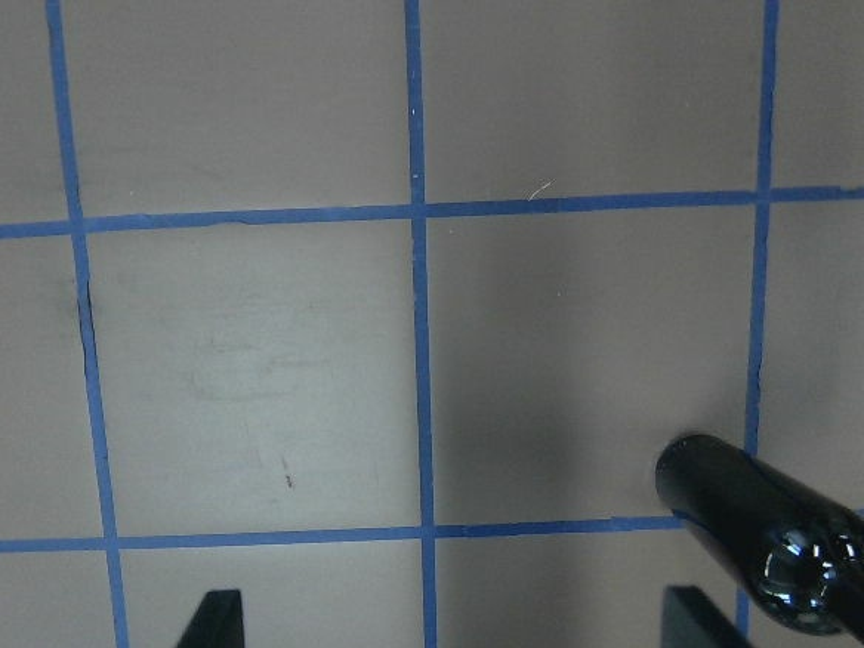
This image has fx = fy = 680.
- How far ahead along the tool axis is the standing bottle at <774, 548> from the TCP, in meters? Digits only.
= 0.189
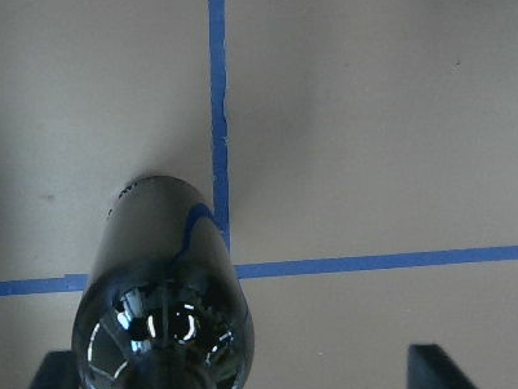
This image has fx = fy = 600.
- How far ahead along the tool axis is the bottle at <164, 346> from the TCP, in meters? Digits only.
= 0.050
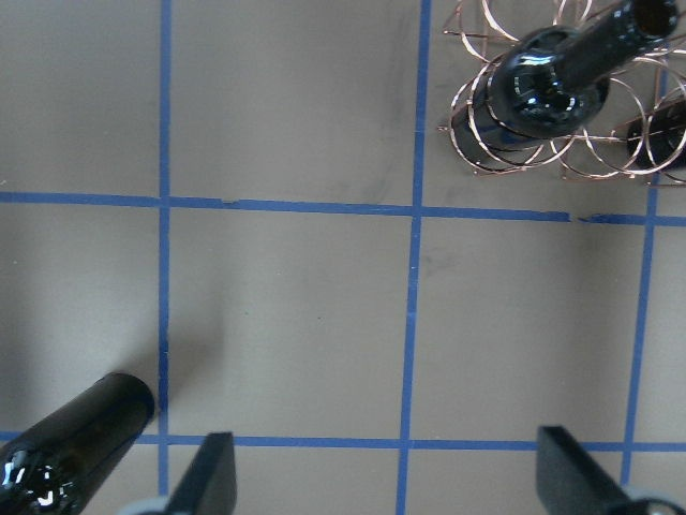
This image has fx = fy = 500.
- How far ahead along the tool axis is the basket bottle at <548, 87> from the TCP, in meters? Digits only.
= 0.157
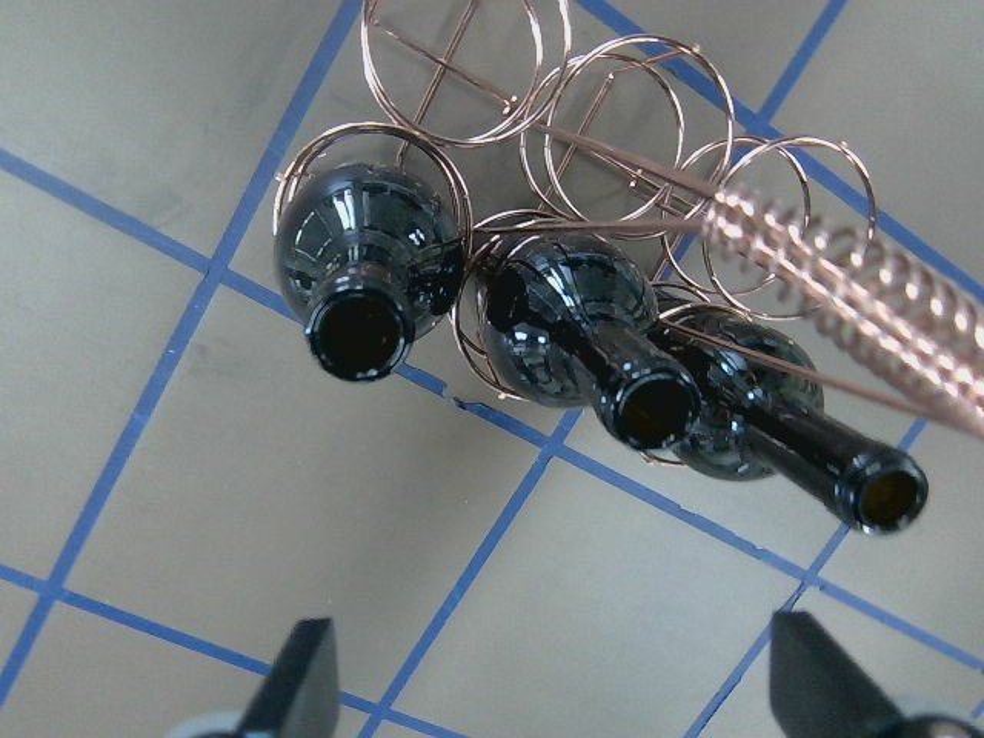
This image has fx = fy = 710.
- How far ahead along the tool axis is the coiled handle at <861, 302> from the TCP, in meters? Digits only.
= 0.083
